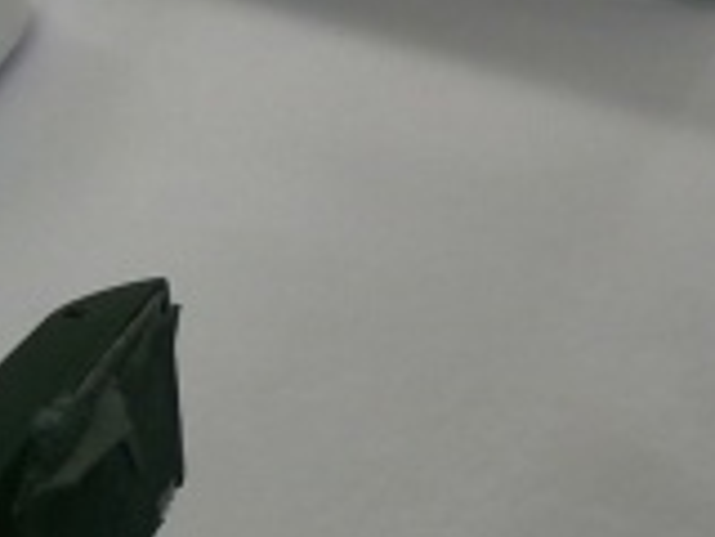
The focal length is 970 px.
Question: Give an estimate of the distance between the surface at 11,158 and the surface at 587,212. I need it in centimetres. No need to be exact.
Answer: about 13 cm

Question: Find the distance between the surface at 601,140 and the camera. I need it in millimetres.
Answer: about 209 mm

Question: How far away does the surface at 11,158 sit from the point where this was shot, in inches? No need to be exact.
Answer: about 9 in

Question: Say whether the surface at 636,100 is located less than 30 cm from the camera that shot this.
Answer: yes

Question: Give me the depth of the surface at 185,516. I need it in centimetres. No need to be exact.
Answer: about 17 cm

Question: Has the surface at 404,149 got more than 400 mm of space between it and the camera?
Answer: no

